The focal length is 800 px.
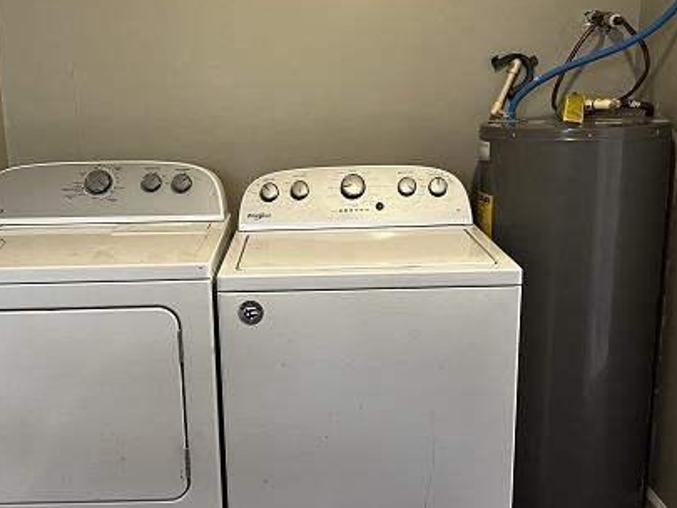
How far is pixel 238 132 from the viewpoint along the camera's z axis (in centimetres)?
231

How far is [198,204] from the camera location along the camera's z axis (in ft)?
6.82

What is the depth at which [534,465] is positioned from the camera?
6.76 ft

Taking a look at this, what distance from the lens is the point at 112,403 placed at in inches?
64.6

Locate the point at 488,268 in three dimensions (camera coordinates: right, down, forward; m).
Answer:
(0.30, 0.03, 1.63)

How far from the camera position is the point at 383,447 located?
168cm

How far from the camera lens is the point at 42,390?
1624 millimetres

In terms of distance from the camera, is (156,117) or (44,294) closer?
(44,294)

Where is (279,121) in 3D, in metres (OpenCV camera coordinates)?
(-0.17, -0.38, 2.31)

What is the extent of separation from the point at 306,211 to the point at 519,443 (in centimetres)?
80

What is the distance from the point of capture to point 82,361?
5.31ft

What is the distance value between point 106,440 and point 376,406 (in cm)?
58

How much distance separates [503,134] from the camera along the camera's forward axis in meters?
1.97

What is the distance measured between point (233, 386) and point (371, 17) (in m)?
1.17

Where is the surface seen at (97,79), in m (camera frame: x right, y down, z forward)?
(-0.69, -0.50, 2.27)

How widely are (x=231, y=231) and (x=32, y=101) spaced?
0.73 meters

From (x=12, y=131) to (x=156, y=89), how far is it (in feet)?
1.47

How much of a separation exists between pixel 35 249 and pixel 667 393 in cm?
164

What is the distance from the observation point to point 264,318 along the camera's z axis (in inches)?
63.3

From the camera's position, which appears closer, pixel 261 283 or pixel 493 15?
pixel 261 283

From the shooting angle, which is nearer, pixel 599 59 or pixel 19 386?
pixel 19 386
